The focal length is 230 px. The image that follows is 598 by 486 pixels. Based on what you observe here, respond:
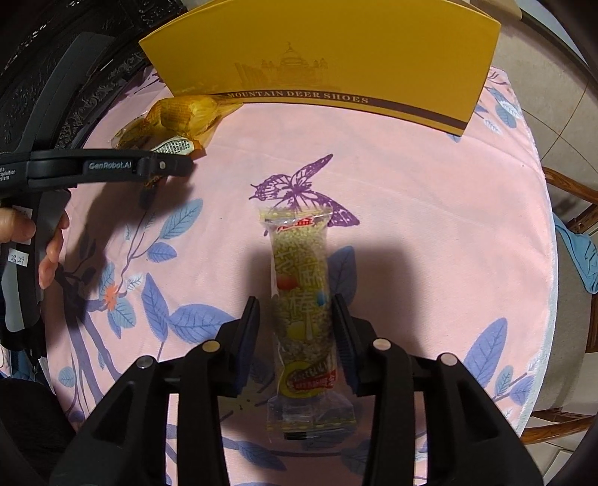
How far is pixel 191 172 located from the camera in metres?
0.186

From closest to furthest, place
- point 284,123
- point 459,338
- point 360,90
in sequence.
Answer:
point 459,338 → point 360,90 → point 284,123

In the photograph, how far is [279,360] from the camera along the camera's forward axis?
10.2cm

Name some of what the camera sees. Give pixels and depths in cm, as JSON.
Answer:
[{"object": "pink cloth", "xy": [430, 209], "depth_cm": 13.5}, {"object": "cereal bar", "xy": [301, 295], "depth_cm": 10.9}]

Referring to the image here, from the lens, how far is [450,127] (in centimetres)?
14.7

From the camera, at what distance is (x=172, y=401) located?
119 mm

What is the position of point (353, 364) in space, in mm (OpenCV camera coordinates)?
(20, 43, 74)

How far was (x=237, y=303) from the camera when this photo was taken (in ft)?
0.450

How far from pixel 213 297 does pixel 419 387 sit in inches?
5.02

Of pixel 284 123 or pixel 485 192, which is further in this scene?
pixel 284 123

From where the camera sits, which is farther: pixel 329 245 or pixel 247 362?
pixel 329 245

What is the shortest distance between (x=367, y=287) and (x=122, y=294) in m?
0.197

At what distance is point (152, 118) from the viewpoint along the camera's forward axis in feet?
0.619

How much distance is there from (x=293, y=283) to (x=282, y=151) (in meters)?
0.112

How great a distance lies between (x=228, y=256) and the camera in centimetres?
14.9

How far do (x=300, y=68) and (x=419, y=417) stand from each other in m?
0.264

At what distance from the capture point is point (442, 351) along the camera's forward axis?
0.104 meters

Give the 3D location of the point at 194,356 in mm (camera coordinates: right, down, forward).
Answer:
(-37, 40, 70)
